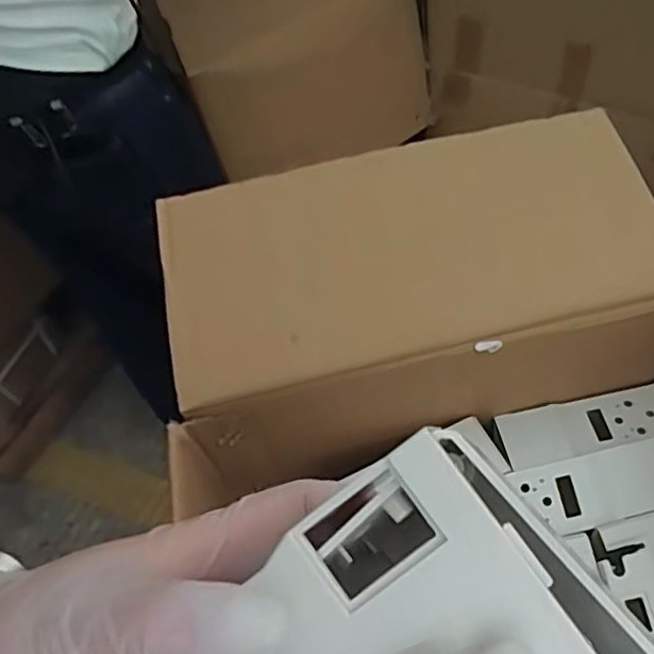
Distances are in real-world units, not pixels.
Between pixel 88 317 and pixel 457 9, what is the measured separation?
0.937 m

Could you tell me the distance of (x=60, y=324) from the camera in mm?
1519

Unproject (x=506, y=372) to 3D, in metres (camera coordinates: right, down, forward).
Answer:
(0.129, 0.033, 0.449)

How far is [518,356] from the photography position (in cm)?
43.7

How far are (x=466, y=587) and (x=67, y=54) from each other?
2.640ft

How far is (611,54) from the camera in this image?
3.662 ft

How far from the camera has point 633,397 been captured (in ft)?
1.604

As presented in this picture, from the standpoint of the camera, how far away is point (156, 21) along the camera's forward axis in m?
0.984

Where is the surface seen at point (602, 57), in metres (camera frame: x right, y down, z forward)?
(0.486, -0.464, 1.122)

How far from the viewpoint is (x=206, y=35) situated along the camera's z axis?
1023mm

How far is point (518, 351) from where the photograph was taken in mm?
433

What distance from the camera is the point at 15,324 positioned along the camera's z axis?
4.204ft

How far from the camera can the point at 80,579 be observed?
19.5 centimetres

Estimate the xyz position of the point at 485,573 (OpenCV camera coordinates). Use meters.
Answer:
(0.042, 0.064, 0.163)
